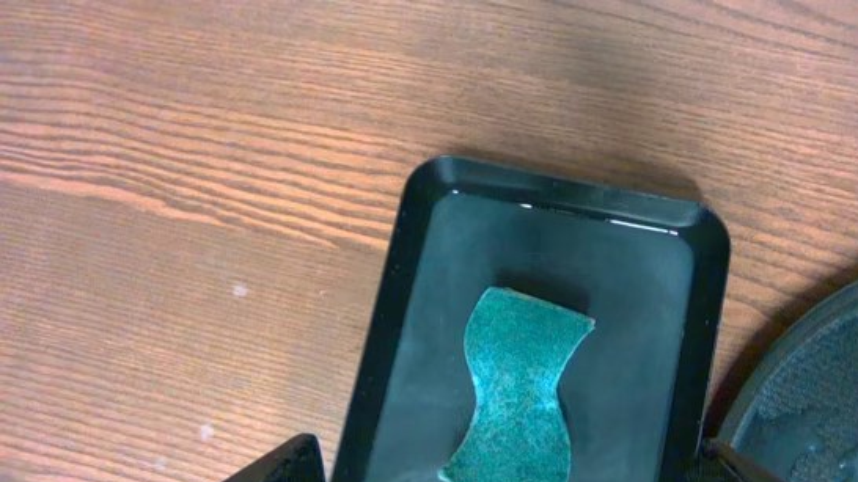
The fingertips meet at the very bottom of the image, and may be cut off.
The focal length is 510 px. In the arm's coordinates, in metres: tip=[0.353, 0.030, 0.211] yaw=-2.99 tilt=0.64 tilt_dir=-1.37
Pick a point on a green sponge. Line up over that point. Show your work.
Green sponge: pixel (519, 399)
Going straight down, the gripper lands at: (517, 408)
Offset right in the picture ≈ 0.002 m
Offset up in the picture ≈ 0.005 m
Picture right, in the arm's axes = (cos(yaw), sin(yaw)) = (cos(-2.99), sin(-2.99)) = (-0.989, -0.151)
Picture up, in the arm's axes = (-sin(yaw), cos(yaw)) = (0.151, -0.989)
Move = offset right · picture right + offset up · picture up = 0.002 · (-0.989, -0.151) + 0.005 · (0.151, -0.989) = (-0.001, -0.005) m
Target = tip + move = (0.353, 0.030) + (-0.001, -0.005) = (0.352, 0.025) m
Distance to move = √((-0.001)² + (-0.005)²) = 0.005 m
Lined up before moving (within 0.02 m)? 0.005 < 0.02, so yes
